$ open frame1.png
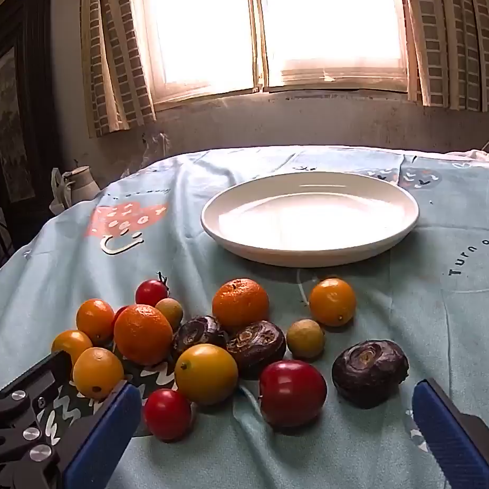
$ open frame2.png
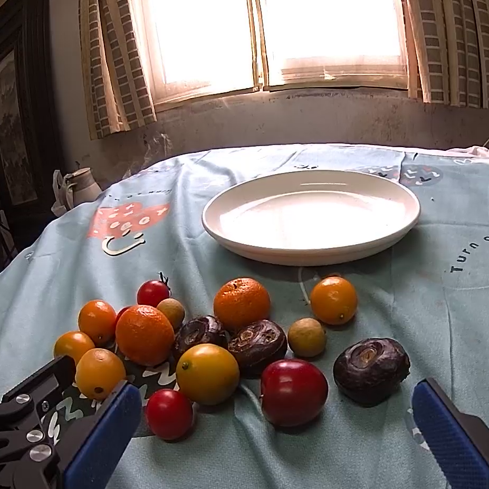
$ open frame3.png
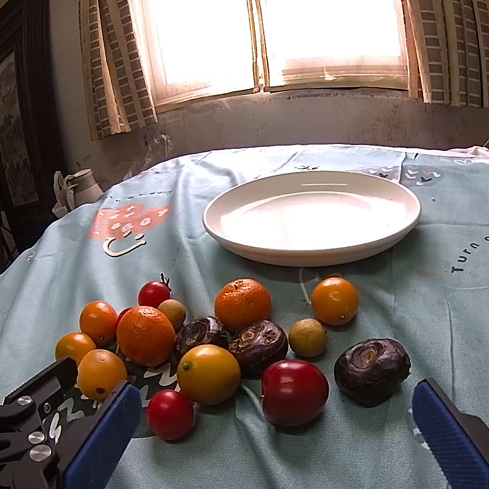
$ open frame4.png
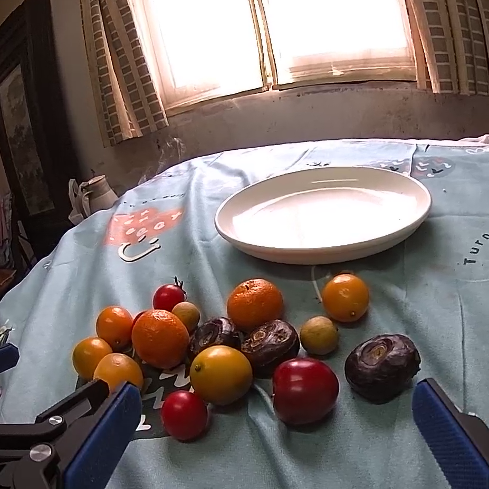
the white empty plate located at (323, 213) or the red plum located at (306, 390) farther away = the white empty plate
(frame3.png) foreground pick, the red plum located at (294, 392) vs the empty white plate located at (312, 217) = the red plum
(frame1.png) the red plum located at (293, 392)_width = 0.036 m
